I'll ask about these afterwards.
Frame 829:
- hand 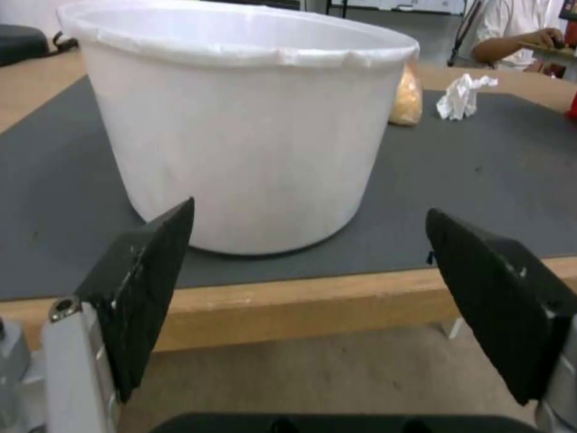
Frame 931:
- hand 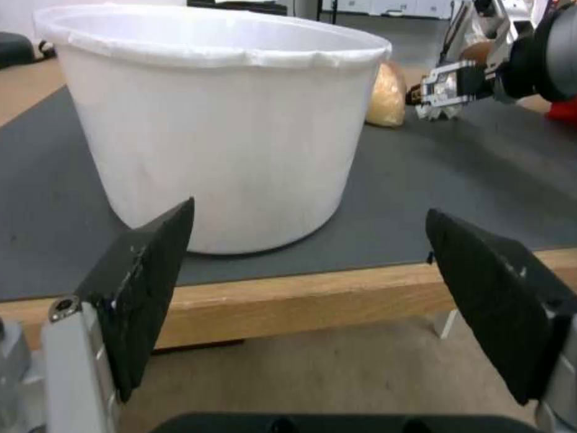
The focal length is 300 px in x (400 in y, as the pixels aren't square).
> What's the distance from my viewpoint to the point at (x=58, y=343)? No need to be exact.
7 centimetres
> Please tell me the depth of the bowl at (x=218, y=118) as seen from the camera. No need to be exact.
15 centimetres
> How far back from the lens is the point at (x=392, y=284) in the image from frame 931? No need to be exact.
19 centimetres
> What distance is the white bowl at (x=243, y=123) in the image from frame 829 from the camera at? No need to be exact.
15 centimetres
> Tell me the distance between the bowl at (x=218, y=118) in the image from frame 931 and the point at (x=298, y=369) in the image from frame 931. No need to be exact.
106 centimetres
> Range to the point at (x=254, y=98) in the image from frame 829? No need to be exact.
14 centimetres
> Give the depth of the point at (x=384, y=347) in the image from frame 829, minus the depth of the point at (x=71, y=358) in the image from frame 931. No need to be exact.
113 centimetres
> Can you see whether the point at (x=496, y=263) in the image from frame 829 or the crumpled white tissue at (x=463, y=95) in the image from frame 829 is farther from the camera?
The crumpled white tissue at (x=463, y=95) in the image from frame 829
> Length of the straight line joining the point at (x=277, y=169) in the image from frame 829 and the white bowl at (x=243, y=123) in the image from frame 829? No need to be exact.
3 centimetres
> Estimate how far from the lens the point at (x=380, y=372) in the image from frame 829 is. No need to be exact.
111 centimetres
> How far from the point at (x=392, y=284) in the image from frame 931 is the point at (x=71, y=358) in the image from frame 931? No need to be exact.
17 centimetres
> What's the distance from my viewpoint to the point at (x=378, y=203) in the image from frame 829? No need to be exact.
26 centimetres
